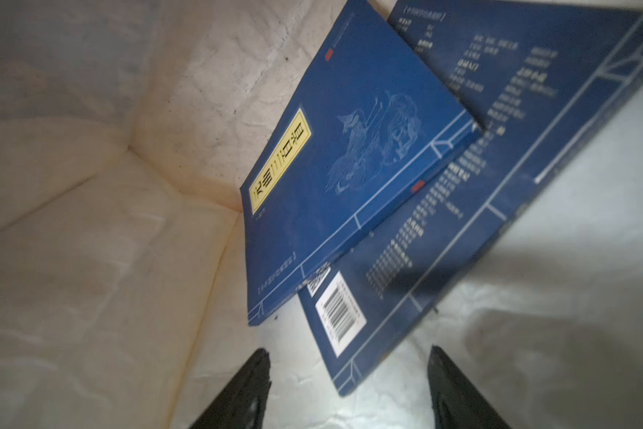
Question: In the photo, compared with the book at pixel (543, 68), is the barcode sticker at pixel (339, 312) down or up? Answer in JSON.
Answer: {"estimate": "down"}

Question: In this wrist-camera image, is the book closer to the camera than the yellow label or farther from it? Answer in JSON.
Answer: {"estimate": "closer"}

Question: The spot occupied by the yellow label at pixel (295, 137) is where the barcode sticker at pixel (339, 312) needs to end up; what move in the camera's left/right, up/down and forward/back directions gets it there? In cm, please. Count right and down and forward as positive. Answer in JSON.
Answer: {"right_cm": -3.8, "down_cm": -11.5, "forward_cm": 5.4}

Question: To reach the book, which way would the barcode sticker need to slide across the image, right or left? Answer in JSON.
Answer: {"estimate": "right"}

